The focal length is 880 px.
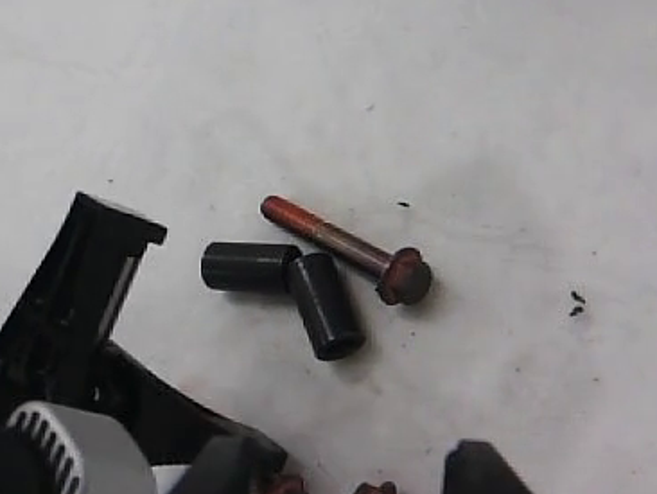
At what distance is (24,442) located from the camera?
0.162 metres

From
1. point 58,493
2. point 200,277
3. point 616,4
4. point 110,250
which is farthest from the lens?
point 200,277

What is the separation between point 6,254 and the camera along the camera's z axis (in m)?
0.384

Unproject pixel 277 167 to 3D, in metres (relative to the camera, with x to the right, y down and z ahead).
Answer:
(-0.020, -0.030, 0.336)

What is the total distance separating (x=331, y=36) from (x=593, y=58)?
103 mm

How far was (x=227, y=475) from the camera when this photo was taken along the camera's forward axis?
0.104 m

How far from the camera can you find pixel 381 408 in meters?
0.287

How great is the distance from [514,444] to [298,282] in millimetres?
89

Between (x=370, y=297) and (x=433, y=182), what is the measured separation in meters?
0.046

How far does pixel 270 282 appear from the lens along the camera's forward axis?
0.306 m

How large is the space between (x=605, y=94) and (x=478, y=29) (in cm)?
5.5

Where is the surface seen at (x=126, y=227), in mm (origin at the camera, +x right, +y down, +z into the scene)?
(-52, -5, 227)

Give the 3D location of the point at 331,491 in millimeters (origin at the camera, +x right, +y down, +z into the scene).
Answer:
(1, 80, 285)

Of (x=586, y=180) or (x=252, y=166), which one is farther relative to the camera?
(x=252, y=166)

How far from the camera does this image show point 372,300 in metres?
0.300

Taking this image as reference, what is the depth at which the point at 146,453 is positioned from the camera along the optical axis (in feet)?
0.754

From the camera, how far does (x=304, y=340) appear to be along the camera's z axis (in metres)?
0.308

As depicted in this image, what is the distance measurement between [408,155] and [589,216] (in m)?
0.069

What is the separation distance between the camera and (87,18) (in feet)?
1.341

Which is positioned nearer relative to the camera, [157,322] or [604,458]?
[604,458]

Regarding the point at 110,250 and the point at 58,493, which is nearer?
the point at 58,493

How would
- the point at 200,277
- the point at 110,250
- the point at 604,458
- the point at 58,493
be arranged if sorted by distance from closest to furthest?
the point at 58,493
the point at 110,250
the point at 604,458
the point at 200,277

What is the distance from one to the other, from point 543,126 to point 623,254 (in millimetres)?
53
